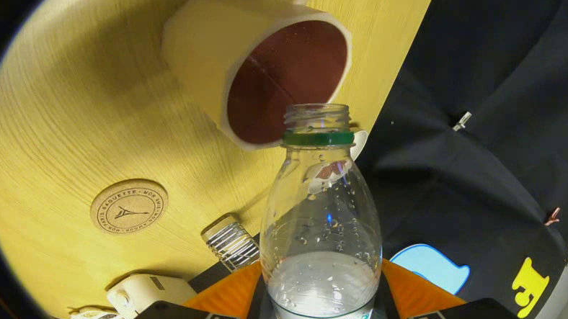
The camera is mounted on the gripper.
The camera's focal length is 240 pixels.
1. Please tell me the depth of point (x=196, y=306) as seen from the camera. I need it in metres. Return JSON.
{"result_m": 0.082}
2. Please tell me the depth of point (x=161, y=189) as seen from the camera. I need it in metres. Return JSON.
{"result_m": 0.249}
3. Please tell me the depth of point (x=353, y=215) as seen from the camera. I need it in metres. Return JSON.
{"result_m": 0.093}
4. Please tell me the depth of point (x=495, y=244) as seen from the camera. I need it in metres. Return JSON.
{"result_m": 0.540}
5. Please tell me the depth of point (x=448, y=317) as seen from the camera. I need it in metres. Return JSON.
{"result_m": 0.051}
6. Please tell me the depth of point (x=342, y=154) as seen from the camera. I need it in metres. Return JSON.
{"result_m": 0.097}
